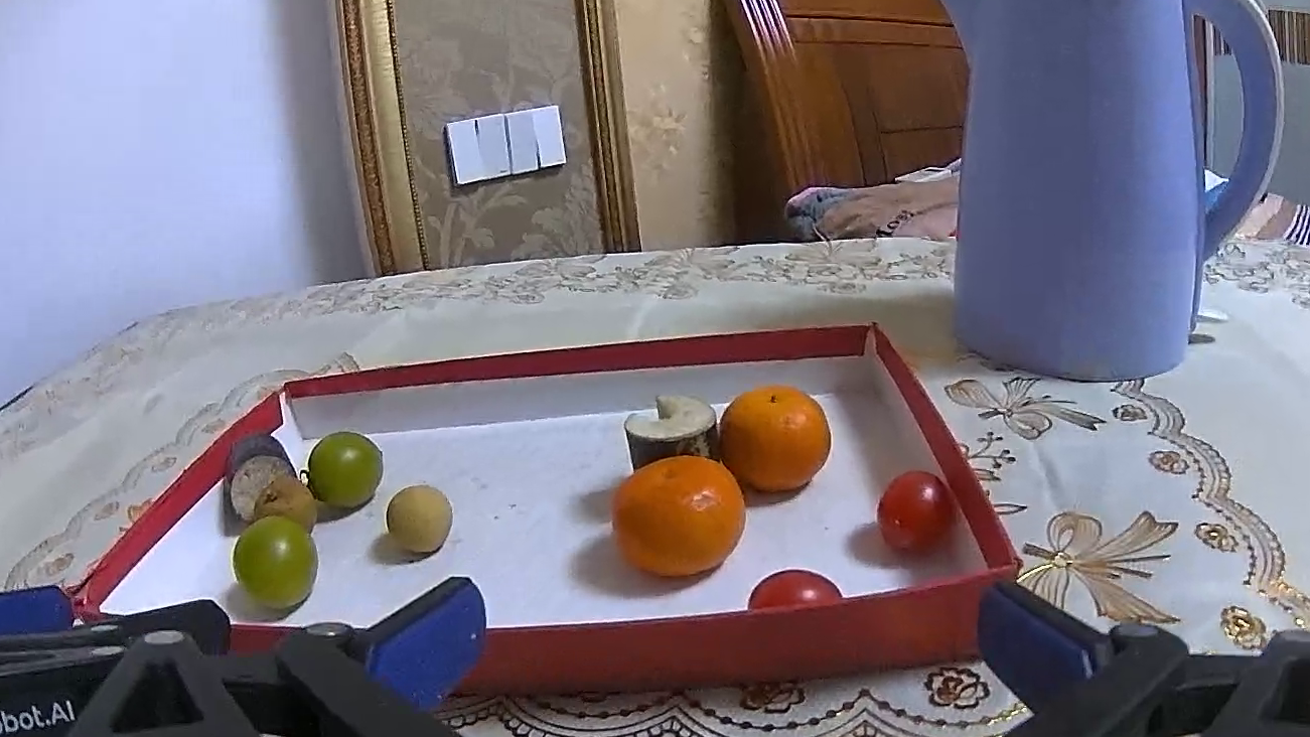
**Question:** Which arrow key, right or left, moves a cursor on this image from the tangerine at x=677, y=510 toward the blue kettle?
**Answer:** right

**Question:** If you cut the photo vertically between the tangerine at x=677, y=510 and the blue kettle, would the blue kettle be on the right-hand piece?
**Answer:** yes

